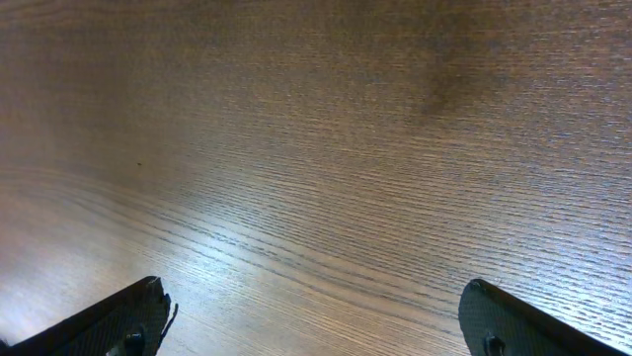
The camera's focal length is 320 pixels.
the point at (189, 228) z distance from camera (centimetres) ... 24.5
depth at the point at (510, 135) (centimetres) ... 13.5
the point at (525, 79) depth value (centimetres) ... 12.7
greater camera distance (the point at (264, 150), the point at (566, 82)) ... point at (264, 150)
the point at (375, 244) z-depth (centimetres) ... 17.7
